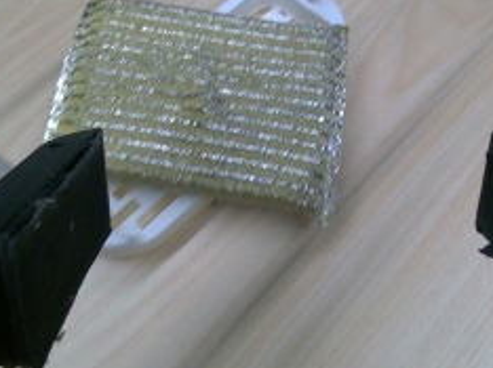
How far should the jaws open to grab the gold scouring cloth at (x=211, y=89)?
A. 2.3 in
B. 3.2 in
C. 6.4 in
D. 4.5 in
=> B.
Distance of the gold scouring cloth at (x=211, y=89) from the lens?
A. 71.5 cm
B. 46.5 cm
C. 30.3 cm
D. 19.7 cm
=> D.
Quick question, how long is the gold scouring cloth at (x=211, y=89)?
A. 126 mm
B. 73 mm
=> A.
